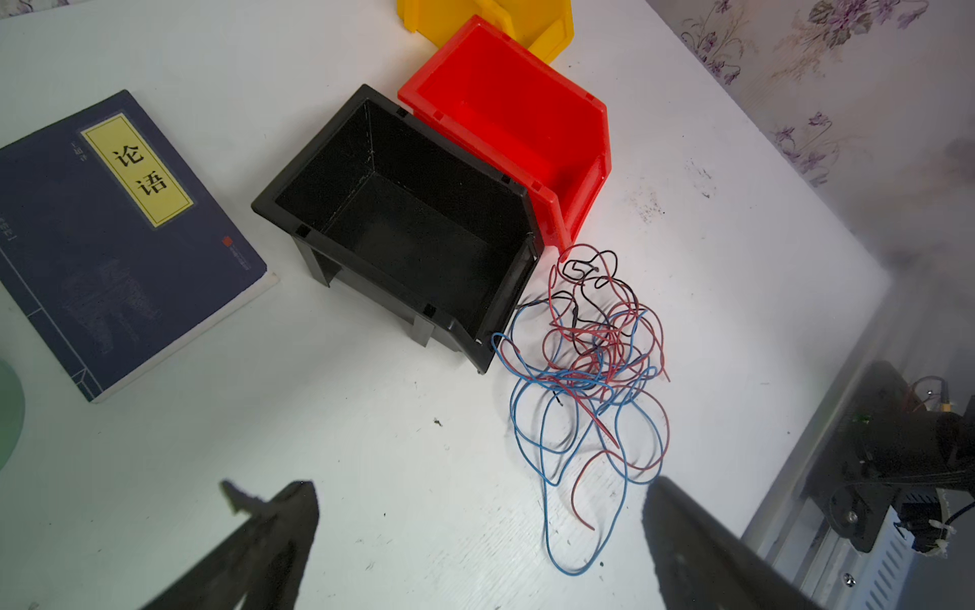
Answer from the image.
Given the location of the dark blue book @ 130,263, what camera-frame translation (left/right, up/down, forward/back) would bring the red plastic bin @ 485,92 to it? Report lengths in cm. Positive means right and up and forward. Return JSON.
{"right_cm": -25.0, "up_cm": -16.9, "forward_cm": -10.0}
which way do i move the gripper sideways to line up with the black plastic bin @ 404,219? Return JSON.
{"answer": "left"}
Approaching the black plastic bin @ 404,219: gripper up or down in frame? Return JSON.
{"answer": "up"}
